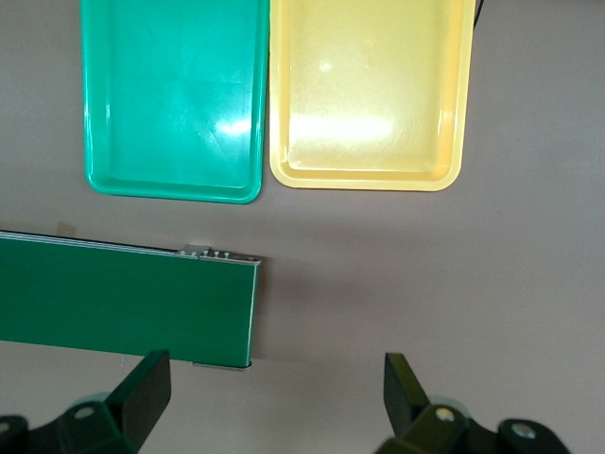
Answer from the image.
Guess how far pixel (118, 418) is from the lens. Answer in meters. Digits only.
0.112
camera to pixel (497, 42) distance pls
Answer in meters. Digits only.
0.500
Need to know how much deeper pixel (60, 229) is than pixel (433, 438). Answer in meters. Digits only.
0.461
Tell me if pixel (380, 112) is beyond 0.3 m from the camera. True or false?
True.
